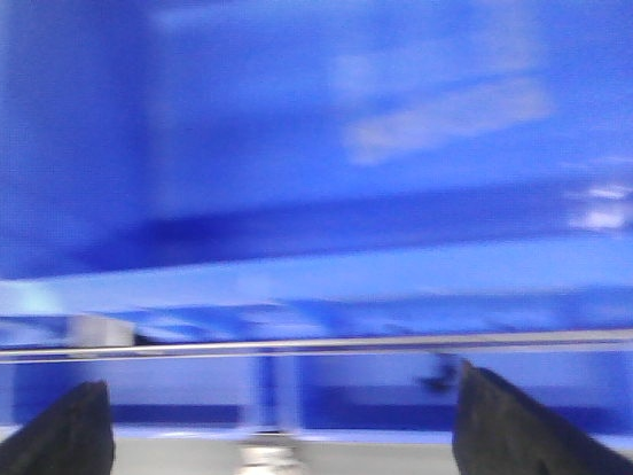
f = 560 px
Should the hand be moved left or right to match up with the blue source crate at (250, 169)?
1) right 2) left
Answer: 2)
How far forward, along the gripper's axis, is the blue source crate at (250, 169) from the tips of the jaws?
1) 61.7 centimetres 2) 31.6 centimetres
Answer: 2)
